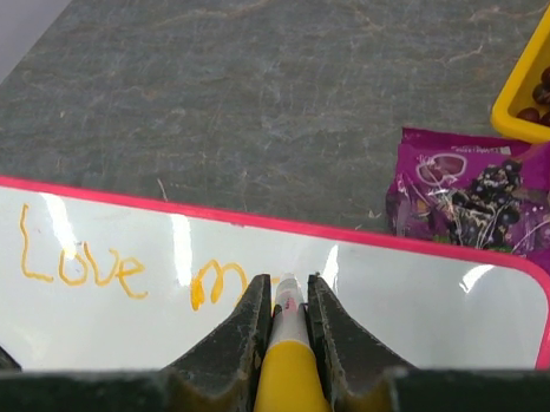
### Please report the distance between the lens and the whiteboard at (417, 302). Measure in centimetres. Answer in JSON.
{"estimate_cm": 22.2}

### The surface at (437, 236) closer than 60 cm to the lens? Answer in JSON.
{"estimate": true}

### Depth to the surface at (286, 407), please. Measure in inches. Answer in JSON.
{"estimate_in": 2.8}

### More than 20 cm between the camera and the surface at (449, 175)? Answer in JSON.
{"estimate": true}

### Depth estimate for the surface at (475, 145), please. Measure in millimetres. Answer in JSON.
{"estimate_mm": 386}

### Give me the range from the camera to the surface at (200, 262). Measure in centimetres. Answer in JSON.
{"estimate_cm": 25.0}

